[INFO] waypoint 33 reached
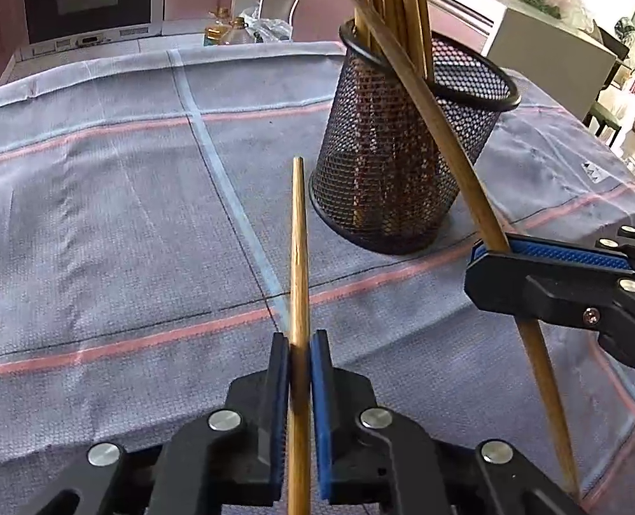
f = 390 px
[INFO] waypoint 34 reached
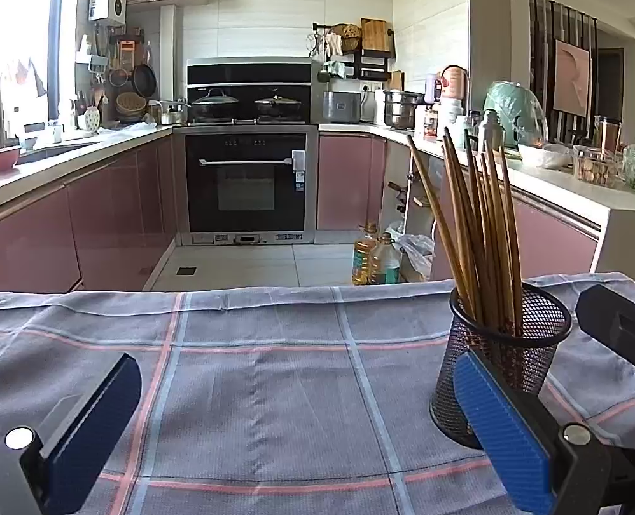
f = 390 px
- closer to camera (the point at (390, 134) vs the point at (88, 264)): The point at (88, 264).
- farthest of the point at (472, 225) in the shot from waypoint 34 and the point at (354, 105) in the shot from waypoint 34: The point at (354, 105) in the shot from waypoint 34.
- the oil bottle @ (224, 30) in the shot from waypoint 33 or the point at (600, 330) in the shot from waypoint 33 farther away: The oil bottle @ (224, 30) in the shot from waypoint 33.
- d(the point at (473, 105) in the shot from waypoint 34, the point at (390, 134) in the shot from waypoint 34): 46.1 centimetres.
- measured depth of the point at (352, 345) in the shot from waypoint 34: 36.1 centimetres.
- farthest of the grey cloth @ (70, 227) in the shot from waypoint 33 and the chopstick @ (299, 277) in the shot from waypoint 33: The grey cloth.
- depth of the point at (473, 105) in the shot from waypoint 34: 171.7 centimetres.
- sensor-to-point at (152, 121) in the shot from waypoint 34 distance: 237.9 centimetres.
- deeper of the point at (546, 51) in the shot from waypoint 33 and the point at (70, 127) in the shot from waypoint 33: The point at (546, 51) in the shot from waypoint 33.
